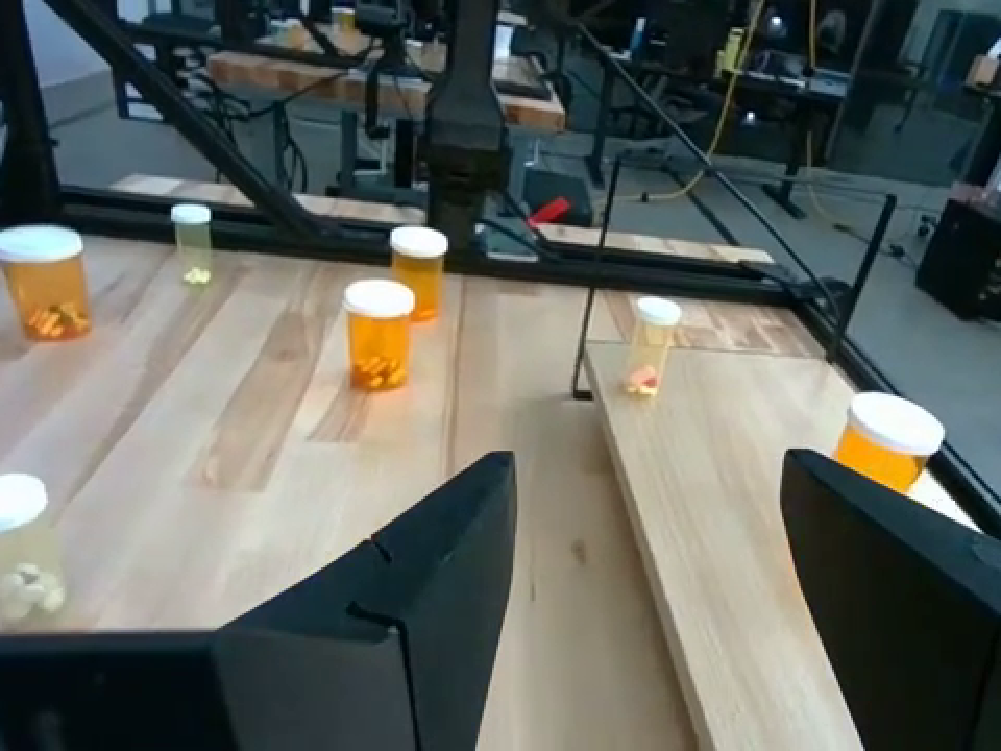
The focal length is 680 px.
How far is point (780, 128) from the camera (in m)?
4.681
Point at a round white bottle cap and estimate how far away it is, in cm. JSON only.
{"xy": [36, 243], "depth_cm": 43.4}
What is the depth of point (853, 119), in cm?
466.0
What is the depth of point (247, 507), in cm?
35.5
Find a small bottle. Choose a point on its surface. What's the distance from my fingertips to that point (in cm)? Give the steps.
Where the fingertips would meet: at (667, 485), depth ≈ 10.9 cm
Small bottle: at (657, 311), depth ≈ 40.9 cm
Forward = object depth - fingertip depth = 40.9 - 10.9 = 30.0 cm
Right of the fingertips ≈ 2.3 cm
Down from the fingertips ≈ -5.4 cm
Total distance = √(forward² + right² + down²) = √(30.0² + 2.3² + (-5.4)²) = 30.6 cm
